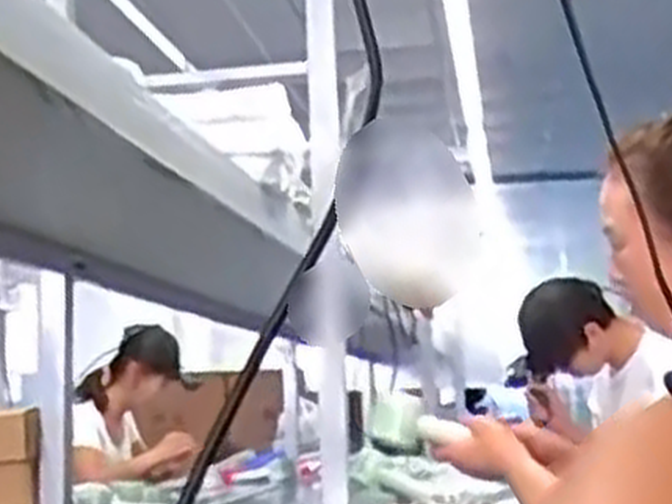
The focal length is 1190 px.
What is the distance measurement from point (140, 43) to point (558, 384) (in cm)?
133.9

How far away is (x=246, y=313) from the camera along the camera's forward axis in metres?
2.497

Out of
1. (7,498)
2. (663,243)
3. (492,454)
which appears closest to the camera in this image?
(663,243)

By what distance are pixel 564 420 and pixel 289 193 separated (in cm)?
125.6

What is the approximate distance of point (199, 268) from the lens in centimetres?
224.3

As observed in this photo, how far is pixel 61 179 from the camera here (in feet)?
5.551

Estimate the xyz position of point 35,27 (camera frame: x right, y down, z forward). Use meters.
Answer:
(-0.217, -0.162, 0.852)

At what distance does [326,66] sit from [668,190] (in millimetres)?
974

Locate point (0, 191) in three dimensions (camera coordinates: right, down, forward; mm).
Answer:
(-435, -79, 1547)

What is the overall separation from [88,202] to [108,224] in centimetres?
9.7

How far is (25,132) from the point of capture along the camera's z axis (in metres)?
1.505

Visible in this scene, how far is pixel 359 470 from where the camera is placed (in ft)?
6.389

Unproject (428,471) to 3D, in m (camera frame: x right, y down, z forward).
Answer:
(0.155, 0.367, 2.016)

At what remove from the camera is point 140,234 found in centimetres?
199.9

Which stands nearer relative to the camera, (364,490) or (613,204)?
(613,204)

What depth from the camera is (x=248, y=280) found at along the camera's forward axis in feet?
7.878

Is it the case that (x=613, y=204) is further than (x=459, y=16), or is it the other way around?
(x=459, y=16)

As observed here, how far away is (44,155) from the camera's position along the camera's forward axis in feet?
5.244

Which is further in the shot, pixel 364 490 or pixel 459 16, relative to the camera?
pixel 459 16

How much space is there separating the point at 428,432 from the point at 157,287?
0.890 m

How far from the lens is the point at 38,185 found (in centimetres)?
163.2

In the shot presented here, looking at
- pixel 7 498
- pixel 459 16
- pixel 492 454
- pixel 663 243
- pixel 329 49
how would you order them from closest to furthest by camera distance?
pixel 663 243 → pixel 492 454 → pixel 7 498 → pixel 329 49 → pixel 459 16

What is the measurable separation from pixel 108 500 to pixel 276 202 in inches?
42.49
